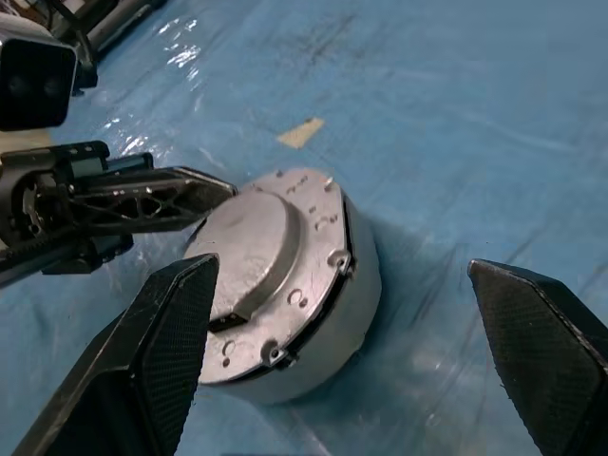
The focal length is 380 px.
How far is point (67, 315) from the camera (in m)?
0.25
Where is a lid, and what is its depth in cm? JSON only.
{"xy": [286, 249], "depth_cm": 12.8}
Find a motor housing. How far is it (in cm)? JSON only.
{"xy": [356, 304], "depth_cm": 12.6}
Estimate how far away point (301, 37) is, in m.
0.29
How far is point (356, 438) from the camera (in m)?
0.13
